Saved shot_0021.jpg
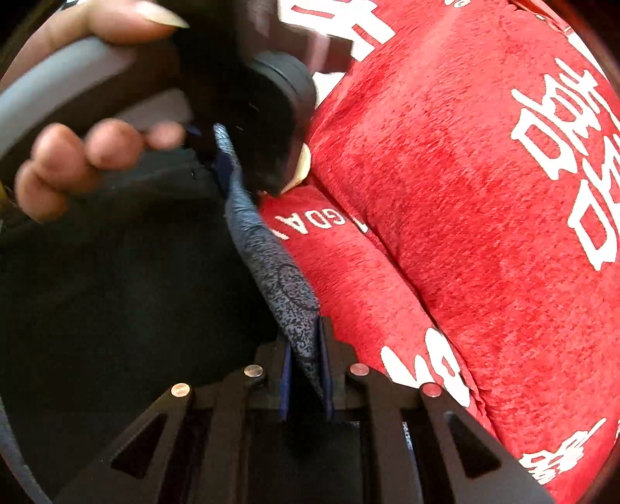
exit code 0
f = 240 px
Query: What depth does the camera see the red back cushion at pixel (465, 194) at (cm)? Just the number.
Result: 19
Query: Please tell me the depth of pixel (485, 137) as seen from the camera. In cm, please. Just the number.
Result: 17
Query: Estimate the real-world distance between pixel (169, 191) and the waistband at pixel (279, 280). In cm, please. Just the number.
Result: 14
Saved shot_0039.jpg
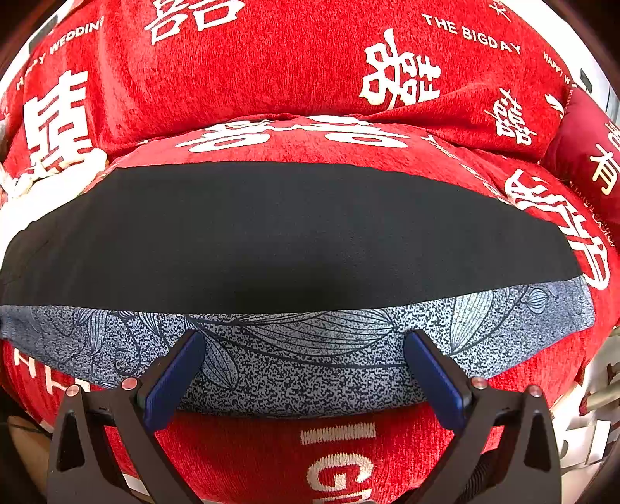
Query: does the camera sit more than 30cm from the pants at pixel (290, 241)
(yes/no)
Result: No.
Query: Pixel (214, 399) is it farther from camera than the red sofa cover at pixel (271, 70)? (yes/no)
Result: No.
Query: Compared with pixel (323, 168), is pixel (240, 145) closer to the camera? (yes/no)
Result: No.
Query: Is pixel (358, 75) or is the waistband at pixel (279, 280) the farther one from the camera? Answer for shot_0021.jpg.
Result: pixel (358, 75)
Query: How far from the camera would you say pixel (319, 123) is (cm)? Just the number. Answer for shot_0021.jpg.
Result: 29
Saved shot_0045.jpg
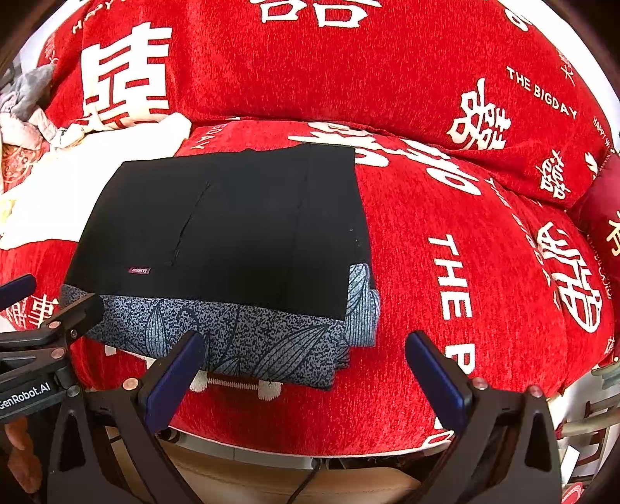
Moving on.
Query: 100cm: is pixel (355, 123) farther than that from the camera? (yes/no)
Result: No.
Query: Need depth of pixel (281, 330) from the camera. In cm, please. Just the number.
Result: 13
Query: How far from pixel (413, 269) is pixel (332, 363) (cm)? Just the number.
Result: 15
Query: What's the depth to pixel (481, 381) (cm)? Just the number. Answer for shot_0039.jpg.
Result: 6
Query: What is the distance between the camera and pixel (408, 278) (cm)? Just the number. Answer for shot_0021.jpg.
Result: 28
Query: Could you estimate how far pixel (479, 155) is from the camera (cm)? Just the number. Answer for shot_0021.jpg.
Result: 18
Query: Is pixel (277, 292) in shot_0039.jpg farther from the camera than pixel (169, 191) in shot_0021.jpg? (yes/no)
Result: No.
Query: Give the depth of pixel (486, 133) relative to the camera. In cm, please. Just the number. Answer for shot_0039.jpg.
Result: 34
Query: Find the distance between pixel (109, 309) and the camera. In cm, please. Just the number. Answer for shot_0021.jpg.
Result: 11
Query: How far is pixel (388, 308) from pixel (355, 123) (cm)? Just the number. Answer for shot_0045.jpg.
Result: 40
